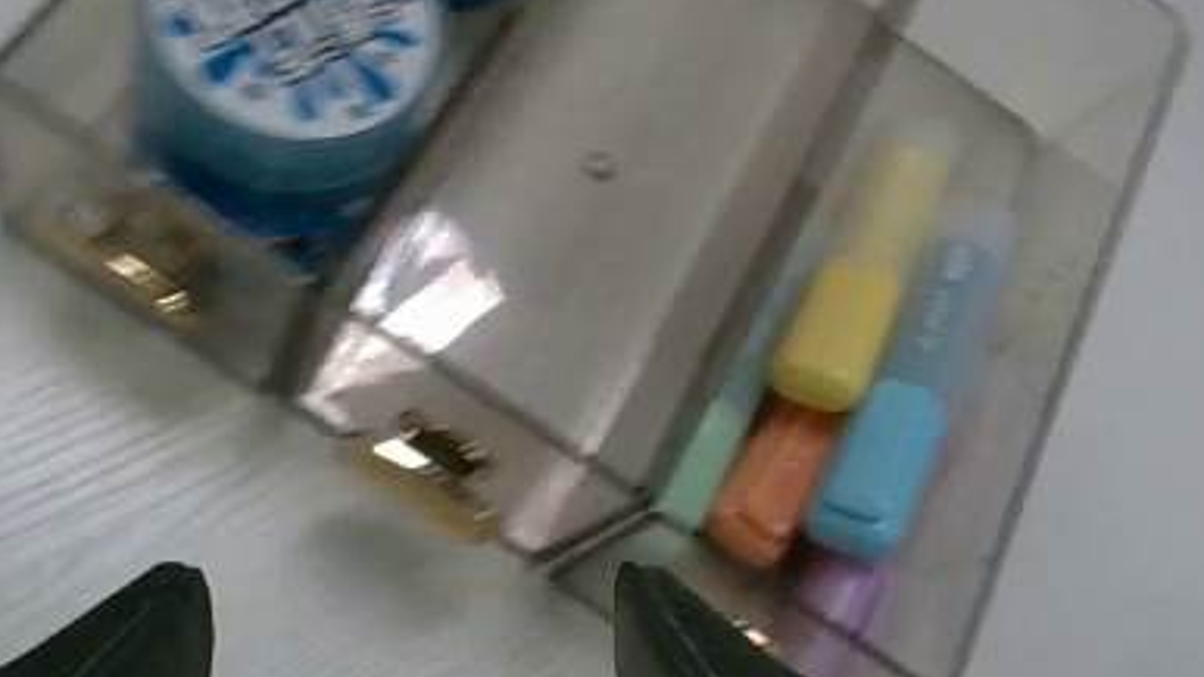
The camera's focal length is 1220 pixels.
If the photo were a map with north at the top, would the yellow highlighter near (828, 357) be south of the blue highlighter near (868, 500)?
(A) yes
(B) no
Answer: (B) no
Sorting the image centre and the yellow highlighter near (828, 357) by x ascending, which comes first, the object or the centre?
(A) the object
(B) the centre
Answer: (B) the centre
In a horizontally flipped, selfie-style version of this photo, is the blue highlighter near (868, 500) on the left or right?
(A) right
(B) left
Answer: (B) left
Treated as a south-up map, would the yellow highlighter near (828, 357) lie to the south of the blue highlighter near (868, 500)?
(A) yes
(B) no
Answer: (A) yes
